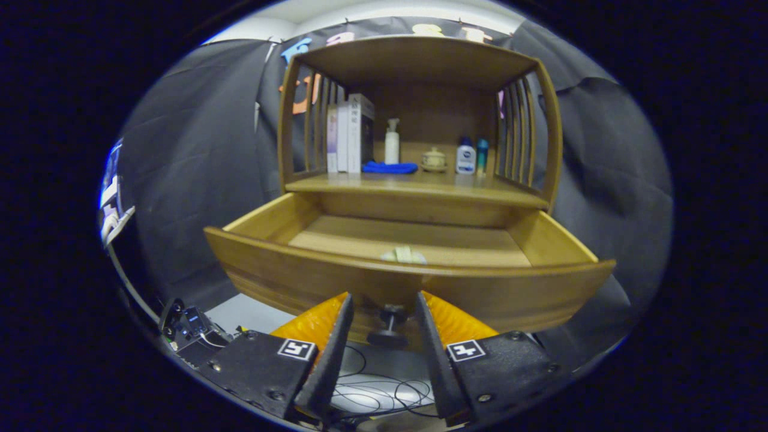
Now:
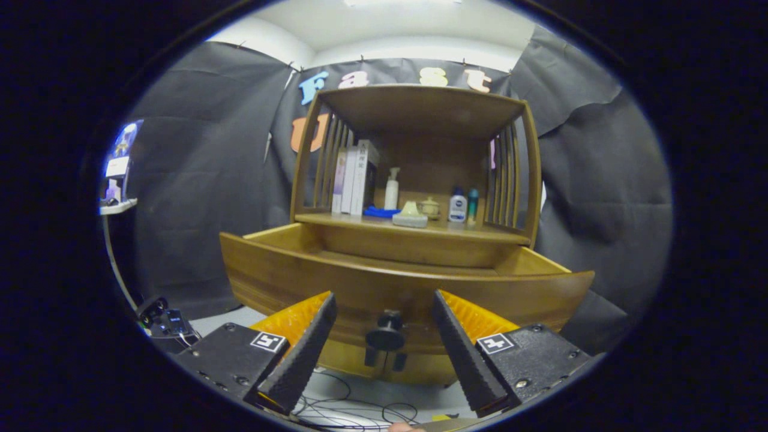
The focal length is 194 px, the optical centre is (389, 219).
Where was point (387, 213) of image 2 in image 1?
[388, 169]
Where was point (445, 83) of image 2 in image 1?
[442, 36]
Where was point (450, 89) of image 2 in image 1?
[448, 39]
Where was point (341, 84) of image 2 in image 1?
[326, 45]
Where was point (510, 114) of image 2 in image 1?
[520, 69]
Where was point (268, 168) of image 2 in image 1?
[260, 136]
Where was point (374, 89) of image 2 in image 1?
[361, 42]
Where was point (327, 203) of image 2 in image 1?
[322, 163]
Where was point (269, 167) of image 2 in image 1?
[261, 135]
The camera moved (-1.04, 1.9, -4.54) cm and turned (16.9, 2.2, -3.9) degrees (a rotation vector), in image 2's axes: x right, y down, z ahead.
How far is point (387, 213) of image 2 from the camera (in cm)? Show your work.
Match in image 1: (388, 169)
Lens distortion: too large to triangulate
Estimated depth ≈ 58.4 cm
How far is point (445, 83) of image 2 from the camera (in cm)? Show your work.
Match in image 1: (442, 36)
Lens distortion: too large to triangulate
Estimated depth ≈ 99.3 cm
